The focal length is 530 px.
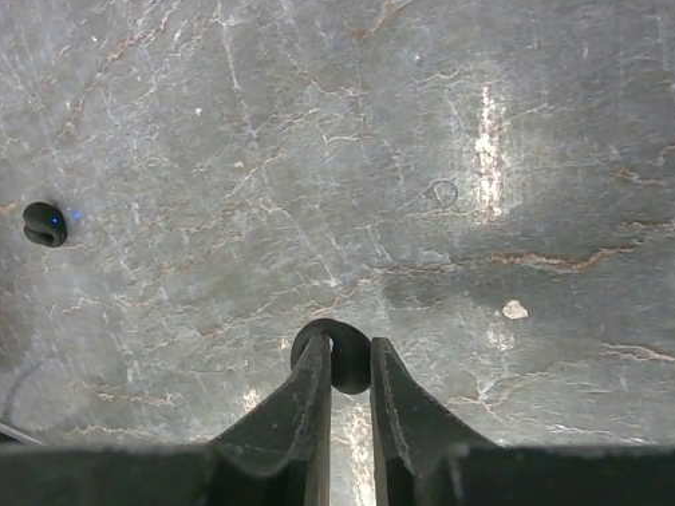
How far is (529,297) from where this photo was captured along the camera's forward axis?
0.150 meters

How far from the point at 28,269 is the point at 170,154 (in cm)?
16.7

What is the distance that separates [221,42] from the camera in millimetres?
186

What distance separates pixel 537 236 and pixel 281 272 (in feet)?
0.323

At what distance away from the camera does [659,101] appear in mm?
119

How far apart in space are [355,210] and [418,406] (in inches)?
3.71

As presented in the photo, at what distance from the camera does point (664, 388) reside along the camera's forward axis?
0.136 meters

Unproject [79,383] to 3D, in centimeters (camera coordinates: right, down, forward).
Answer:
(-16.3, 8.3, 33.4)

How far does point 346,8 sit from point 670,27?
0.281 feet

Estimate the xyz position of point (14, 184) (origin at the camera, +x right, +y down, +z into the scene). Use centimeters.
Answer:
(-18.1, -3.8, 30.1)

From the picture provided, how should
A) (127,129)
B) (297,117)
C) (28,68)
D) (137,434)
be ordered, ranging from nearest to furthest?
1. (297,117)
2. (127,129)
3. (28,68)
4. (137,434)

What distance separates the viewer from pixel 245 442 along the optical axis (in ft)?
0.252

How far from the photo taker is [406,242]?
0.168 m

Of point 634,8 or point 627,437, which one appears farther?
point 627,437

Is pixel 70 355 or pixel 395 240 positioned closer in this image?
pixel 395 240

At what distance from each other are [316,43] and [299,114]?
0.023 meters

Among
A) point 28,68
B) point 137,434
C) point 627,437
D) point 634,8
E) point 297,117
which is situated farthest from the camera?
point 137,434

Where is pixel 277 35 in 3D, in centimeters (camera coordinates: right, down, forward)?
(-1.9, -7.0, 17.3)

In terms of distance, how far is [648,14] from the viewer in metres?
0.115

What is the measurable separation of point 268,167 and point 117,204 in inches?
3.88

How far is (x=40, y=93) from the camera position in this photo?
25.8cm

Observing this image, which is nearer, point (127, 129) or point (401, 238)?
point (401, 238)

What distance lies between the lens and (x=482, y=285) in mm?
158
